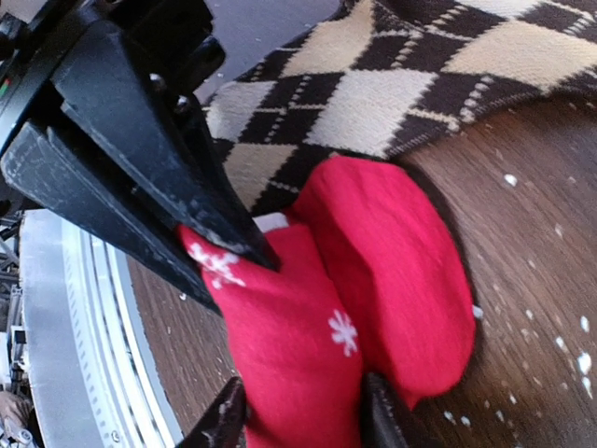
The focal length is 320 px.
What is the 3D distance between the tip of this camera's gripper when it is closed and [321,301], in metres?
0.036

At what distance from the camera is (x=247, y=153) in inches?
5.25

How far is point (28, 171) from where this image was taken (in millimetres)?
61

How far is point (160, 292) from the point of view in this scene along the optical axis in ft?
0.558

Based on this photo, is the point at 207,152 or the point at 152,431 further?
the point at 152,431

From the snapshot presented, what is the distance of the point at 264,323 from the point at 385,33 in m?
0.108

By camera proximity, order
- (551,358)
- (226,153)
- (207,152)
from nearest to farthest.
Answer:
(551,358)
(207,152)
(226,153)

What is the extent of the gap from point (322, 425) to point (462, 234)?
6.8 centimetres

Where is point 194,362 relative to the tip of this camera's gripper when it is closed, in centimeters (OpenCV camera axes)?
(-5.7, 1.7, 5.4)

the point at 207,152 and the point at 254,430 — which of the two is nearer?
the point at 254,430

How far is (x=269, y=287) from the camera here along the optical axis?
7.8 cm

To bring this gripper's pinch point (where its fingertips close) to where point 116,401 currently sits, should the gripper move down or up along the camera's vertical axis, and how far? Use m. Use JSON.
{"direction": "down", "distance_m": 0.084}

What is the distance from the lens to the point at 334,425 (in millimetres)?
71

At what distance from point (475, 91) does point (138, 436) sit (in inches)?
10.60

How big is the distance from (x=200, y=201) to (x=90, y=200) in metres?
0.029

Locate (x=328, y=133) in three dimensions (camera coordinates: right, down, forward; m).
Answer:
(0.010, -0.033, 0.114)

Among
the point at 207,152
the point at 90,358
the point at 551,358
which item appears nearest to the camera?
the point at 551,358

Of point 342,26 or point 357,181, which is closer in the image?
point 357,181

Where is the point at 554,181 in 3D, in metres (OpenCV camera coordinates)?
(0.077, -0.012, 0.075)

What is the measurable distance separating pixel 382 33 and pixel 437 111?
4.1cm

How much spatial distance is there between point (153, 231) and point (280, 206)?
0.181 feet

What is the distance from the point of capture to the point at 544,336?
70 mm

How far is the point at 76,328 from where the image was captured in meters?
0.245

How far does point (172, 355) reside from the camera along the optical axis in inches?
6.18

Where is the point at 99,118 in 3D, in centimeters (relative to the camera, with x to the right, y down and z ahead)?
(-4.8, -2.4, 6.1)

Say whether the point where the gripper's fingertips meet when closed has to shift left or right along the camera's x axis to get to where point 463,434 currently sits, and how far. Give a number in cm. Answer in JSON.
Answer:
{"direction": "right", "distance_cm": 4.9}

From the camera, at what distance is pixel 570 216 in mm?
71
